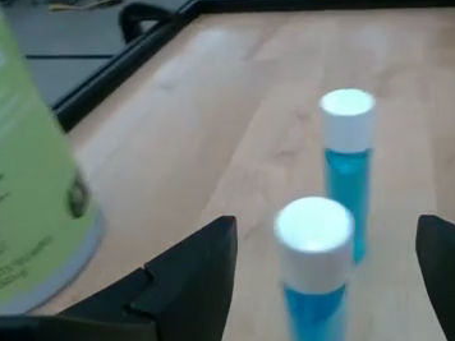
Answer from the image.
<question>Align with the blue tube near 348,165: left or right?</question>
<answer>right</answer>
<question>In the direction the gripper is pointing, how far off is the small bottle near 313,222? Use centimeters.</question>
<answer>Approx. 1.1 cm.</answer>
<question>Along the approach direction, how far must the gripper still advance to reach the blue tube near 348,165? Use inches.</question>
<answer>Looks like 2.9 in.</answer>
